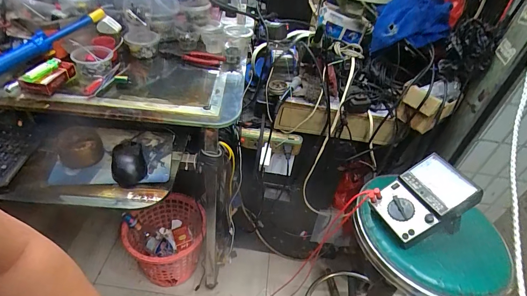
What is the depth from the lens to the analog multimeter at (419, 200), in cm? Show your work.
Edges: (390, 229), (465, 176)
Actual size across the view ≈ 17.0 cm
Apparent size = √((465 − 390)² + (229 − 176)²) = 92 px
Focal length ≈ 310 px
Depth = focal length × actual size ÷ apparent size = 310 × 17.0 ÷ 92 = 57.3 cm
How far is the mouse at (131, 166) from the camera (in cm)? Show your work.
Edges: (129, 139), (129, 188)
Actual size across the view ≈ 9.8 cm
Apparent size = 188 − 139 = 49 px
Depth = focal length × actual size ÷ apparent size = 310 × 9.8 ÷ 49 = 62.0 cm
